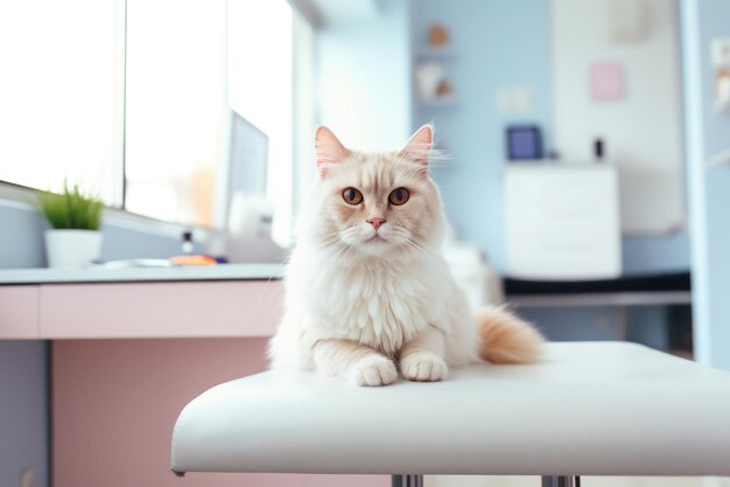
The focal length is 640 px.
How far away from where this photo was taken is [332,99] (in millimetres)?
5027

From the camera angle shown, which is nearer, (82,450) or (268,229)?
(82,450)

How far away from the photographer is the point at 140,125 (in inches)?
97.7

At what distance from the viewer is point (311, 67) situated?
502 cm

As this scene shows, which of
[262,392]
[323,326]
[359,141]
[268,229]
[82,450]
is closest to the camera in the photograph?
[262,392]

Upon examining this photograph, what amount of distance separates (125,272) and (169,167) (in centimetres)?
164

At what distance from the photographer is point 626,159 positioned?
5.48m

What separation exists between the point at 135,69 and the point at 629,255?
4493 millimetres

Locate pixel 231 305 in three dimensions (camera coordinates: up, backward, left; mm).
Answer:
(-120, -1244, 260)

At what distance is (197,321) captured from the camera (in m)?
1.24

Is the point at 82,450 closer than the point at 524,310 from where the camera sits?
Yes

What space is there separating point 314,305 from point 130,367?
2.63 ft

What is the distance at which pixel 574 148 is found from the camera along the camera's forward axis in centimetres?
552

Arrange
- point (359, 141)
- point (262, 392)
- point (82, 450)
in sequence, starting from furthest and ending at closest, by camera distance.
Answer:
point (359, 141) → point (82, 450) → point (262, 392)

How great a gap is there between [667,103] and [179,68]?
14.0ft

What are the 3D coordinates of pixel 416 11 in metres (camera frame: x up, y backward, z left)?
(2.09, -5.77, -0.47)

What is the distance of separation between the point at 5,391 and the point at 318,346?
92cm

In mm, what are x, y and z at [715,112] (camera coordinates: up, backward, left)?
(577, -2826, -1548)

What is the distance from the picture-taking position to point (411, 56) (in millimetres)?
5184

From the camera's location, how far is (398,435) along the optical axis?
709 millimetres

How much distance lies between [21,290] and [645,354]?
120 cm

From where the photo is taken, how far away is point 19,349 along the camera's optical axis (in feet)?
5.07

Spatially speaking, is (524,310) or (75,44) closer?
(75,44)
